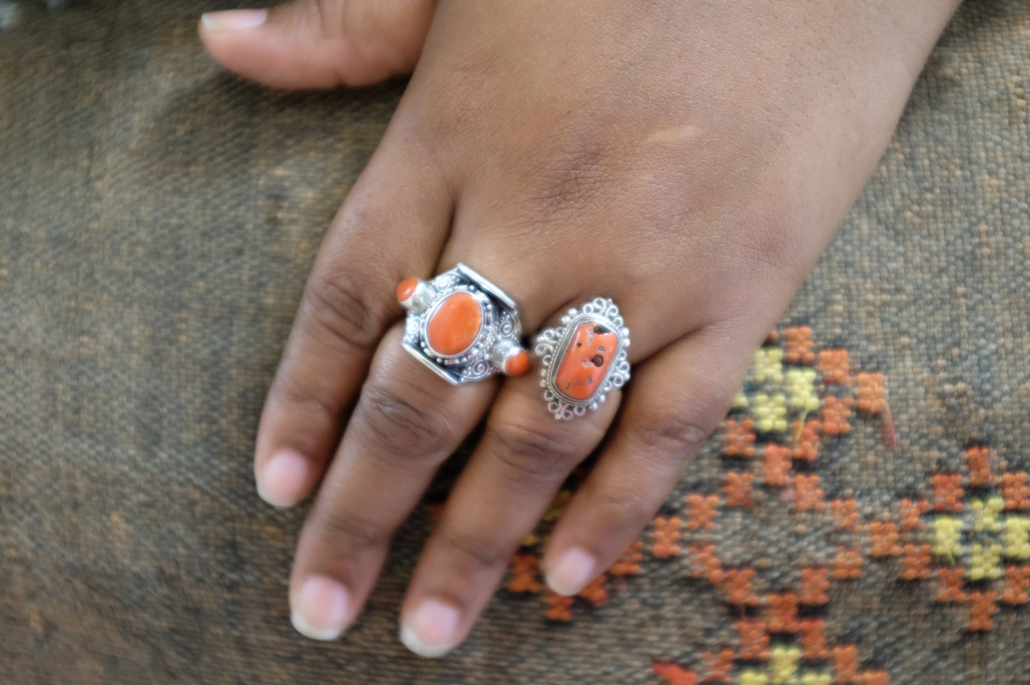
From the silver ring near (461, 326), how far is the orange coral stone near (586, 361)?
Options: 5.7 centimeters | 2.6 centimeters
2.6 centimeters

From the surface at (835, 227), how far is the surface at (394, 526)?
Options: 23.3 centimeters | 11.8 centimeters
11.8 centimeters

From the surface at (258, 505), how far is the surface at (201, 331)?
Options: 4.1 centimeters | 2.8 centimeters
4.1 centimeters

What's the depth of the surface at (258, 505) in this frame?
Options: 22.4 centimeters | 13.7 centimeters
22.4 centimeters

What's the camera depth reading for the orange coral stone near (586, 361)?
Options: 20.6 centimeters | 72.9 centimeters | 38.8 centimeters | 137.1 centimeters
20.6 centimeters

